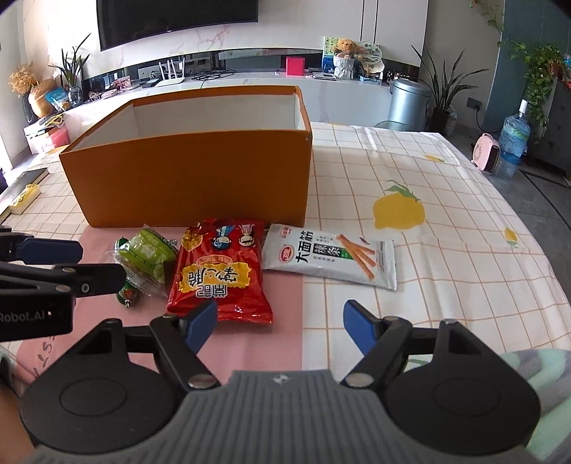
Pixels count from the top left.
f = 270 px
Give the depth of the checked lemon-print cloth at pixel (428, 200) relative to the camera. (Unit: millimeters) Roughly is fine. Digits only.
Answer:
354
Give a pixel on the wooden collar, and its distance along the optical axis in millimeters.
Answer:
Not in the image
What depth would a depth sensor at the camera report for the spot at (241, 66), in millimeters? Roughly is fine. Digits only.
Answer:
1588
